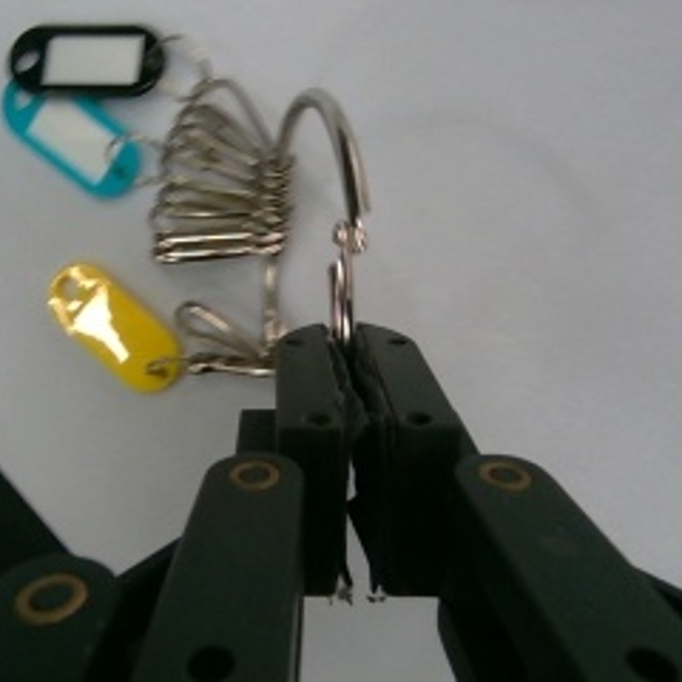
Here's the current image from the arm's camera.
Centring the black tag @ x=86, y=58 horizontally in the photo means moving it to the right.
The vertical direction in the picture that takes the teal tag @ x=66, y=137 to the yellow tag @ x=112, y=328 is down.
Vertical direction of the black tag @ x=86, y=58 from the yellow tag @ x=112, y=328 in the frame: up
